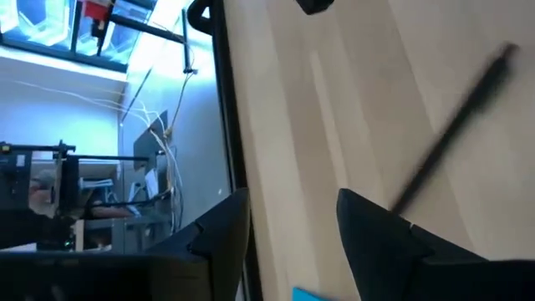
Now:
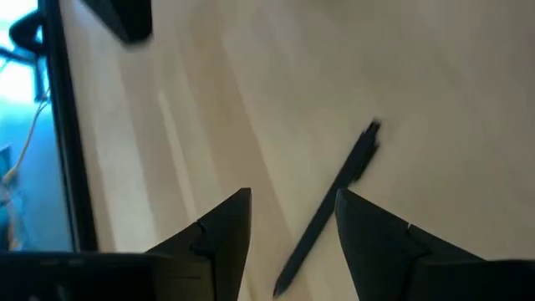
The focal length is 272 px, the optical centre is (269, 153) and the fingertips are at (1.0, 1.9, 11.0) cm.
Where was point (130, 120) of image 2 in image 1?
[281, 84]
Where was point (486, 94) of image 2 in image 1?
out of view
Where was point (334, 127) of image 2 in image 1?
out of view
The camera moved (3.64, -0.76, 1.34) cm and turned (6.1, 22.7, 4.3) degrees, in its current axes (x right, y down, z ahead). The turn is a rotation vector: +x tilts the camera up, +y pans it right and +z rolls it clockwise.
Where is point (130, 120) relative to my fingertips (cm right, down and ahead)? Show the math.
Same point in image 1: (281, 84)
Lens distortion: small
Corrected for the turn = (281, 84) rotated by (-6.1, -22.7, -4.3) degrees = (166, 114)
Parallax in x = 166 − 130 = 36 px
Pixels from centre = 166 − 269 = -103 px
Depth = (focal length × move right − pixels from centre × move ahead) ÷ parallax = (272 × 3.64 − (-103) × 1.34) ÷ 36 = (990.08 − (-138.02)) ÷ 36 = 1128.1 ÷ 36 = 31.3 cm
Right of the camera ≈ -16.1 cm
Down from the camera ≈ -3.8 cm
From the fingertips = (right, down, depth) − fingertips = (-16.1, -3.8, 31.3) − (1.0, 1.9, 11.0) = (-17.1, -5.7, 20.3) cm
Would the fingertips close on that exact spot? no
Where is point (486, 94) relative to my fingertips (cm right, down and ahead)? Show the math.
Same point in image 1: out of view, so can't triangulate
Depth ≈ 15.3 cm
Right of the camera = (x − centre x) × depth ÷ focal length = (486 − 269) × 15.3 ÷ 272 = 12.2 cm
Down from the camera = (y − centre y) × depth ÷ focal length = (94 − 153) × 15.3 ÷ 272 = -3.3 cm
From the fingertips = (right, down, depth) − fingertips = (12.2, -3.3, 15.3) − (1.0, 1.9, 11.0) = (11.2, -5.2, 4.3) cm
Would the fingertips close on that exact spot? no
